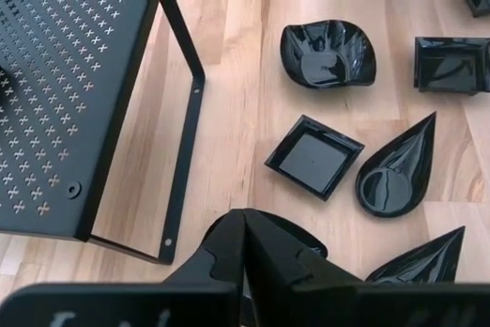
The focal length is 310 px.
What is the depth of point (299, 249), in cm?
7.2
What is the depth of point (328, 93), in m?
0.31
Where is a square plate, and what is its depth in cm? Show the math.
Location: (315, 153)
Endpoints: (285, 137), (343, 173)
Apparent span = sqrt((343 - 285)**2 + (173 - 137)**2) = 68 px
True span ~ 6.0 cm
Distance from the camera = focal length * true span / apparent span = 310 * 6.0 / 68 = 27.4 cm
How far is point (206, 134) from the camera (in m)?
0.32
